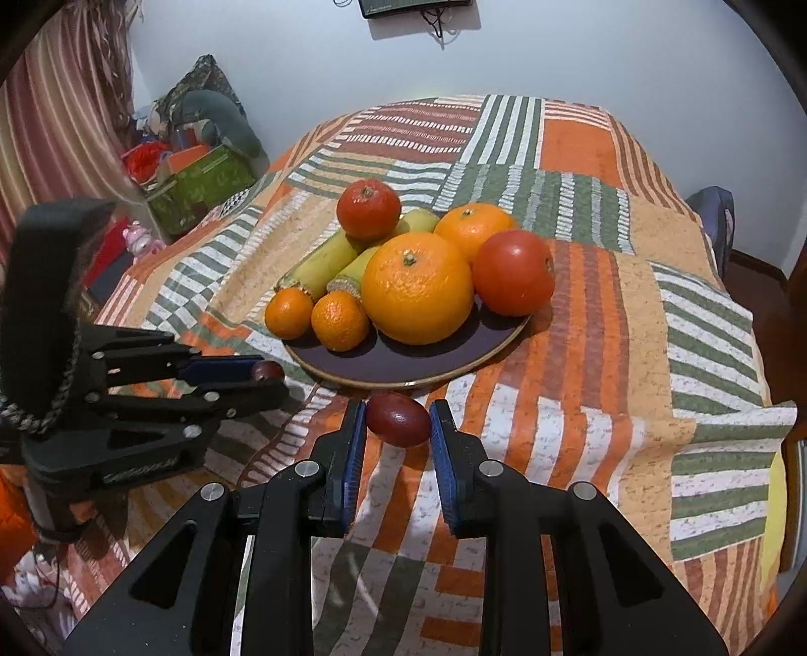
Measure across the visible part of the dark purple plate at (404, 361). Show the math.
Physical span ~ 12.4 cm
Edges: (304, 370), (517, 335)
Span in pixels = sqrt((517 - 304)**2 + (370 - 335)**2) = 216 px
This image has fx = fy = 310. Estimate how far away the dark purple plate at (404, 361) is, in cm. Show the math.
Distance from the camera = focal length * physical span / span in pixels = 310 * 12.4 / 216 = 17.8 cm
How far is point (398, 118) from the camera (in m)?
0.413
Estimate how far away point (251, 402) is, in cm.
14.2
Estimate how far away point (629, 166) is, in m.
0.302
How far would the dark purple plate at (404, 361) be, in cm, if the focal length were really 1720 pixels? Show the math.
Distance from the camera = focal length * physical span / span in pixels = 1720 * 12.4 / 216 = 98.7 cm
